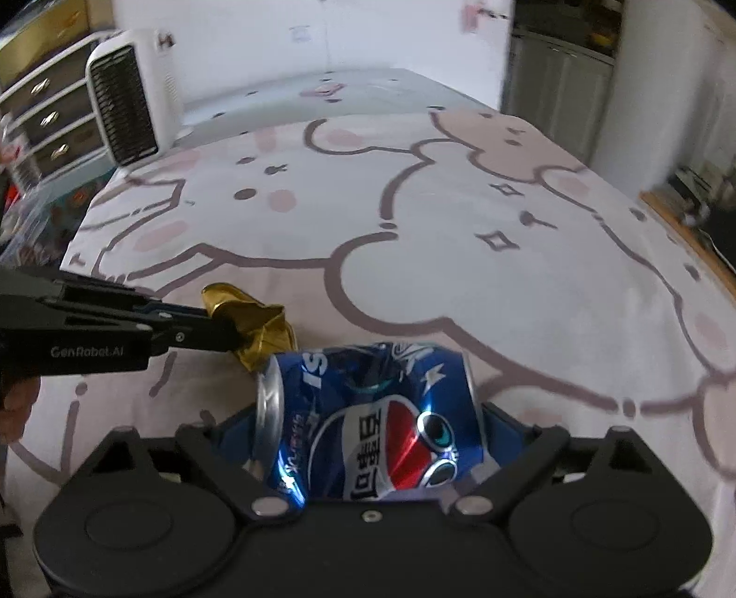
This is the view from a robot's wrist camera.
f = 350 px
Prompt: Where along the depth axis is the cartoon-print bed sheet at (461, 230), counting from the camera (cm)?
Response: 29.2 centimetres

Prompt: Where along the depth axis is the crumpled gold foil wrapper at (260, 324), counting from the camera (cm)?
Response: 19.5 centimetres

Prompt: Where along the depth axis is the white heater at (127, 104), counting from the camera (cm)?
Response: 33.4 centimetres

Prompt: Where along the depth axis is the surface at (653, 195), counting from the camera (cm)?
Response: 140.0 centimetres

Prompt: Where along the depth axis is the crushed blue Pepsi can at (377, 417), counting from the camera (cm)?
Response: 11.5 centimetres

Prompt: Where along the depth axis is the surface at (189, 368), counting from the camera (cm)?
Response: 20.3 centimetres

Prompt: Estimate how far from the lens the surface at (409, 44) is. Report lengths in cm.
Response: 82.8 centimetres

